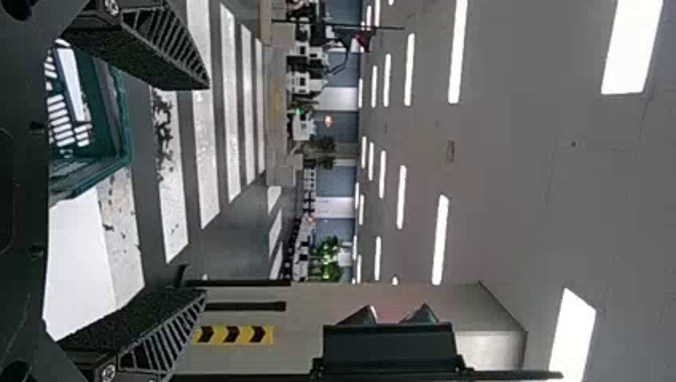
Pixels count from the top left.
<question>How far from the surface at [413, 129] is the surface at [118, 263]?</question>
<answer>16.3 feet</answer>
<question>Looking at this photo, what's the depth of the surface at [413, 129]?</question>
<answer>19.6 feet</answer>
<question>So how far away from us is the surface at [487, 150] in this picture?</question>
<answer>10.8 feet</answer>
